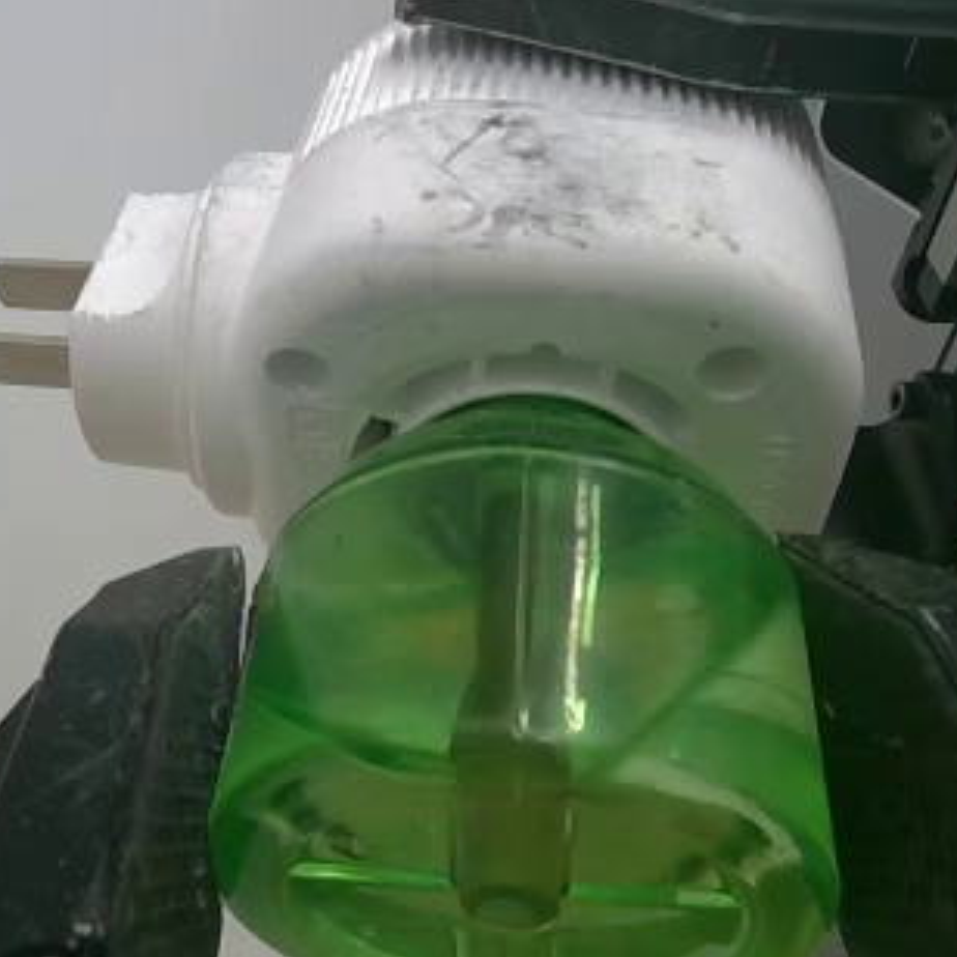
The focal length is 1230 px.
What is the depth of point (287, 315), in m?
0.090
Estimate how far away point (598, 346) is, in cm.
8.9
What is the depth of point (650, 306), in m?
0.087
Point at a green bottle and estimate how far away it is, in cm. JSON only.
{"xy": [520, 787], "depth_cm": 7.1}
